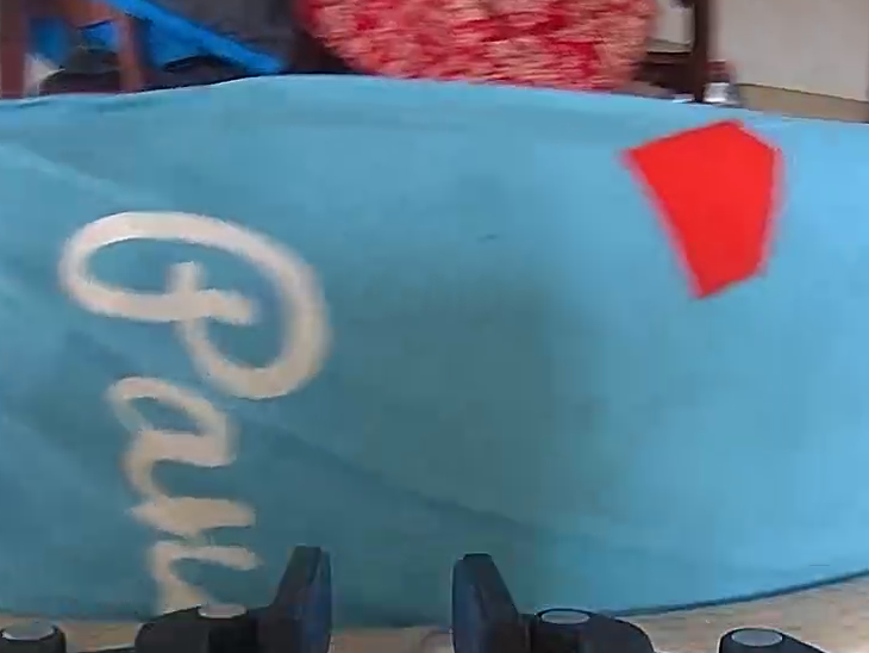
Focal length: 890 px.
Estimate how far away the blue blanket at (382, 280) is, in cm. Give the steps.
Real span ≈ 18.2 cm
Endpoints: (376, 627), (386, 80)
Span in pixels = √((386 - 376)² + (627 - 80)²) = 547 px
Depth = focal length · real span / span in pixels = 890 · 18.2 / 547 = 29.6 cm
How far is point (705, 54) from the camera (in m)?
1.620
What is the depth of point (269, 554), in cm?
28.4
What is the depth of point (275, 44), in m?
1.049
